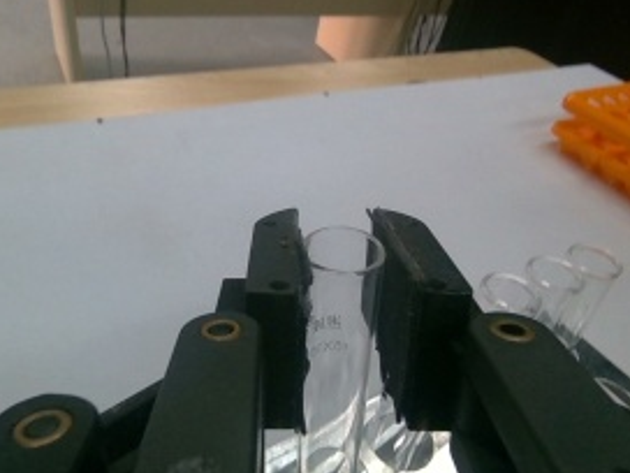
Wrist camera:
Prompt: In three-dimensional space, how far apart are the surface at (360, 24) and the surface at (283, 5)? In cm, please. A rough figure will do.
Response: 53 cm.

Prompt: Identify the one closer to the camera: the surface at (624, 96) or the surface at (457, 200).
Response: The surface at (457, 200).

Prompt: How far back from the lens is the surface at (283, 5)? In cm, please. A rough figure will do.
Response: 164 cm.

